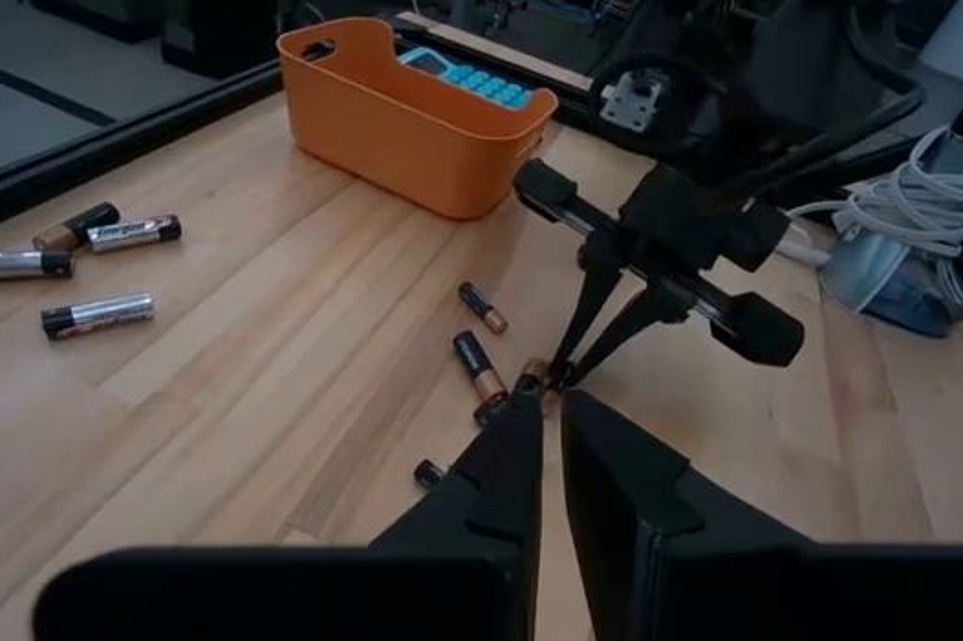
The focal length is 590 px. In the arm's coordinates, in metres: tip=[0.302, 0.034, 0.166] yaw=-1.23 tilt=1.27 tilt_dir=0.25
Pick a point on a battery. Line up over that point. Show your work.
Battery: at (68, 321)
Going straight down, the gripper lands: below the image
Offset right in the image ≈ -0.186 m
Offset up in the image ≈ 0.156 m
Image right, in the arm's axes = (cos(yaw), sin(yaw)) = (cos(-1.23), sin(-1.23)) = (0.334, -0.942)
Image up, in the arm's axes = (-sin(yaw), cos(yaw)) = (0.942, 0.334)
Move = offset right · image right + offset up · image up = -0.186 · (0.334, -0.942) + 0.156 · (0.942, 0.334) = (0.085, 0.227) m
Target = tip + move = (0.302, 0.034) + (0.085, 0.227) = (0.387, 0.261) m
Distance to move = √(0.085² + 0.227²) = 0.242 m
Lined up before moving (within 0.02 m)? 0.242 ≥ 0.02, so no
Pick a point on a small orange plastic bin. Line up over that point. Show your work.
Small orange plastic bin: at (409, 130)
Going straight down, the gripper lands: below the image
Offset right in the image ≈ -0.044 m
Offset up in the image ≈ 0.338 m
Image right, in the arm's axes = (cos(yaw), sin(yaw)) = (cos(-1.23), sin(-1.23)) = (0.334, -0.942)
Image up, in the arm's axes = (-sin(yaw), cos(yaw)) = (0.942, 0.334)
Move = offset right · image right + offset up · image up = -0.044 · (0.334, -0.942) + 0.338 · (0.942, 0.334) = (0.304, 0.154) m
Target = tip + move = (0.302, 0.034) + (0.304, 0.154) = (0.606, 0.188) m
Distance to move = √(0.304² + 0.154²) = 0.341 m
Lined up before moving (within 0.02 m)? 0.341 ≥ 0.02, so no
